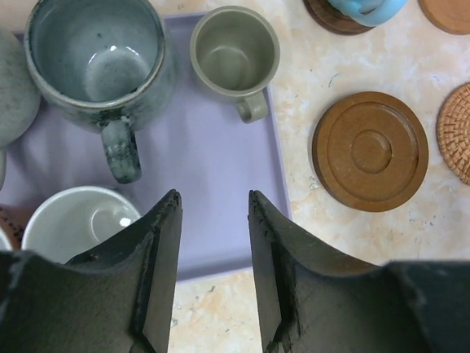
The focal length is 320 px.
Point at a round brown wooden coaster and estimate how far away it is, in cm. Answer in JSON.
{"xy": [369, 140], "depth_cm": 29.0}
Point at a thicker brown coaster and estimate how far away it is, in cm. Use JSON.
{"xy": [454, 112], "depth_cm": 30.4}
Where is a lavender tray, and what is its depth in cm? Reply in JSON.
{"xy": [197, 151], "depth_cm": 27.4}
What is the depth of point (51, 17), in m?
0.191
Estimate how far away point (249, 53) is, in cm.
26.3
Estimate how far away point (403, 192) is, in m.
0.287
